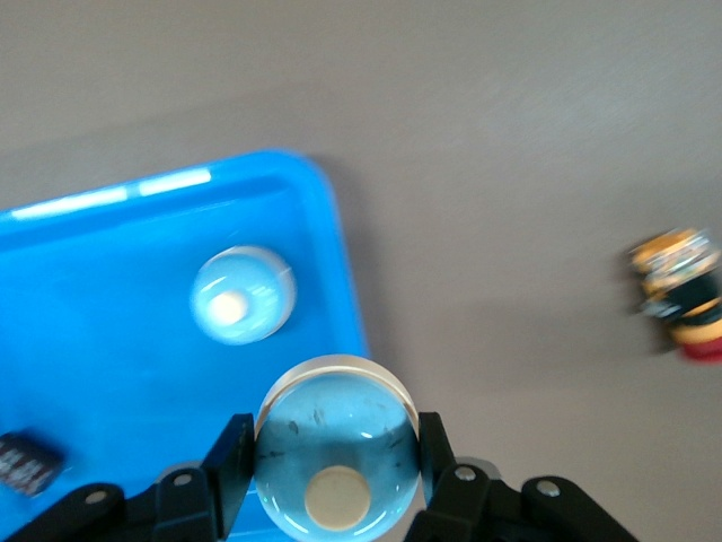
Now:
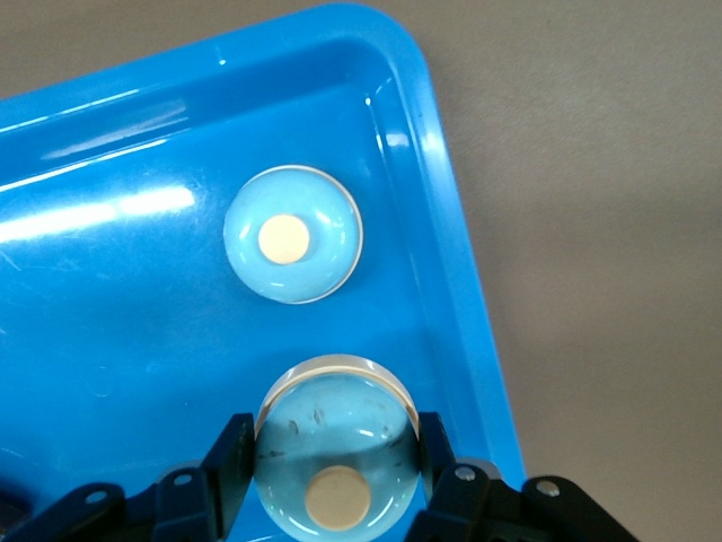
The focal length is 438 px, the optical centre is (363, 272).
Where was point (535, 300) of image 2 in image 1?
[419, 343]
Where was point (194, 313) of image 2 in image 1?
[179, 341]
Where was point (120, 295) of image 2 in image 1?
[128, 326]
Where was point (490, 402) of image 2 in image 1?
hidden
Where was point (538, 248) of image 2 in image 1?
[422, 307]
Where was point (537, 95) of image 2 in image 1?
[422, 198]
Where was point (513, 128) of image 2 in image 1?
[404, 221]
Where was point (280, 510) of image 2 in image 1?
moved
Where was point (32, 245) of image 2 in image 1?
[68, 290]
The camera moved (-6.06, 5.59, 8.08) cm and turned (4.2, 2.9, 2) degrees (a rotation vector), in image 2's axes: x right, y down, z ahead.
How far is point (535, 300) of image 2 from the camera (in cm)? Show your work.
Same point in image 1: (419, 343)
Lens distortion: small
Corrected for the turn = (419, 343) rotated by (-4.2, -2.9, -2) degrees = (400, 374)
Disparity in x = 400 - 535 = -135 px
Pixels from centre = 400 - 363 = 37 px
Depth = (focal length · move right - pixels from centre · move ahead) / disparity = (438 · (-6.06) - 37 · 8.08) / (-135) = (-2654.28 - 298.96) / (-135) = -2953.24 / (-135) = 21.9 cm
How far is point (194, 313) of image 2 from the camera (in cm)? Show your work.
Same point in image 1: (179, 341)
Lens distortion: small
Corrected for the turn = (179, 341) rotated by (-4.2, -2.9, -2) degrees = (152, 383)
Disparity in y = 383 - 313 = 70 px
Pixels from centre = 383 - 272 = 111 px
Depth = (focal length · move down - pixels from centre · move ahead) / disparity = (438 · 5.59 - 111 · 8.08) / 70 = (2448.42 - 896.88) / 70 = 1551.54 / 70 = 22.2 cm
